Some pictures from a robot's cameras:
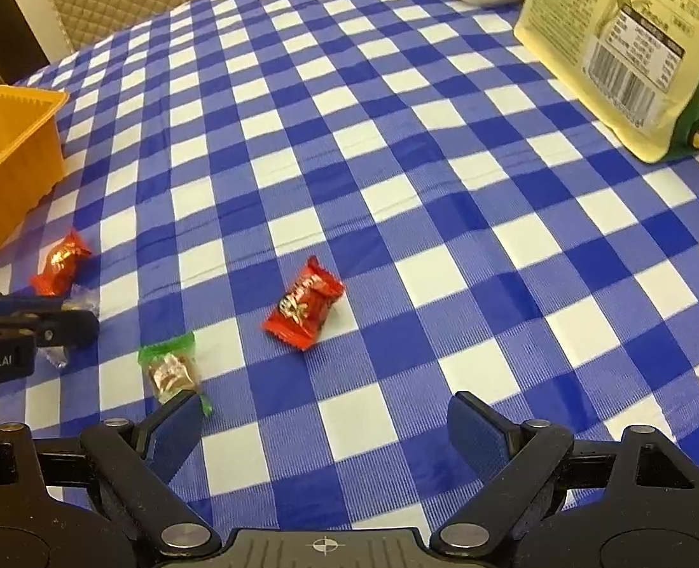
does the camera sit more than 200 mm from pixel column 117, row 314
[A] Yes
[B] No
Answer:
A
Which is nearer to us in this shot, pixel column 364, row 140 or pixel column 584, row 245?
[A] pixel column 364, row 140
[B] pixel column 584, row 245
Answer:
B
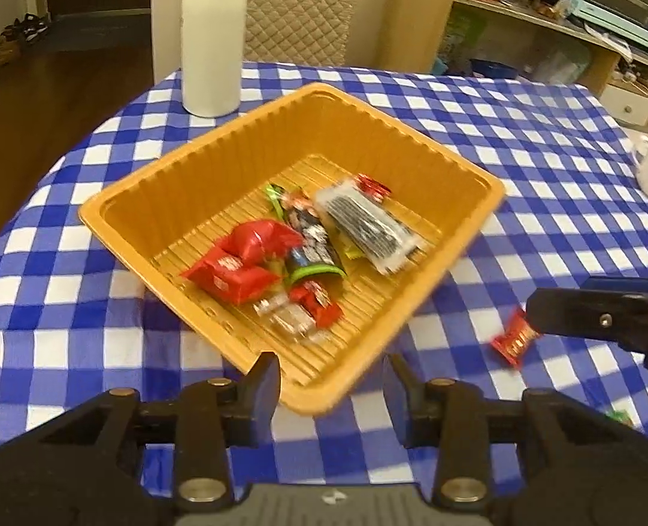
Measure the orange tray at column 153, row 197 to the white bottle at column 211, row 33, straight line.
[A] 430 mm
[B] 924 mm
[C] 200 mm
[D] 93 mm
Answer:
C
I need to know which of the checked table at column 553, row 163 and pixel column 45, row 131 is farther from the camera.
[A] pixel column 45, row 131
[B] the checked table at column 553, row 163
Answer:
A
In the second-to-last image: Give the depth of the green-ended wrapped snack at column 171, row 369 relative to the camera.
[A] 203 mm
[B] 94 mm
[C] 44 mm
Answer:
A
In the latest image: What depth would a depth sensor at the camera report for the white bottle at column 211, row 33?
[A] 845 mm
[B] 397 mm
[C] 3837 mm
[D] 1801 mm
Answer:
B
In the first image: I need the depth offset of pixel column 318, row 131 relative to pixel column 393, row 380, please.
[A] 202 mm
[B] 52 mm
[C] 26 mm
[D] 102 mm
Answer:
D
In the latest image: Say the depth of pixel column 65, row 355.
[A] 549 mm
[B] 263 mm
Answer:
B
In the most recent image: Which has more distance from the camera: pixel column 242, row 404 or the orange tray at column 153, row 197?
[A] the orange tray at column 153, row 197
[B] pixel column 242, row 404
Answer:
A
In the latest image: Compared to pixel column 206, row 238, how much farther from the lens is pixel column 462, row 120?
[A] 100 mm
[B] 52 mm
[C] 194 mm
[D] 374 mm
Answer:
C
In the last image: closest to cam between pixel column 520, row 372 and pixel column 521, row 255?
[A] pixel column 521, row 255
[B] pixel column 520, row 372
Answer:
B
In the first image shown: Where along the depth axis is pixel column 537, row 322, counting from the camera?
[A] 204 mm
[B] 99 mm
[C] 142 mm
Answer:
A
